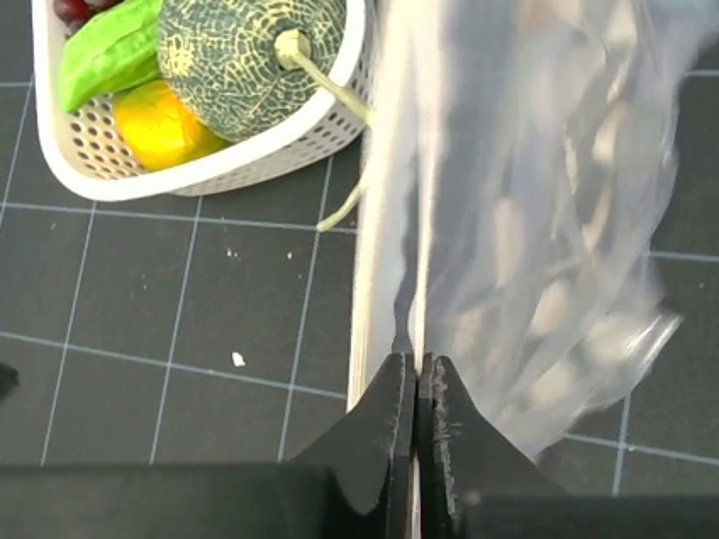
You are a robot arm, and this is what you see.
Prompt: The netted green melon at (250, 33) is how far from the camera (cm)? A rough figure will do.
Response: Approx. 36 centimeters

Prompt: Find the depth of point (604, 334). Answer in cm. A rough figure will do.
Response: Approx. 35 centimeters

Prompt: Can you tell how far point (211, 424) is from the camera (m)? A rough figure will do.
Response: Approx. 0.47 meters

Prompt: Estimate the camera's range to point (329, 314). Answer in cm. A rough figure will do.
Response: Approx. 44 centimeters

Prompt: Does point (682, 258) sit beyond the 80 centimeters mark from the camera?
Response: No

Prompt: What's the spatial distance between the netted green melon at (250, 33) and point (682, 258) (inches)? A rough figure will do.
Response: Approx. 10 inches

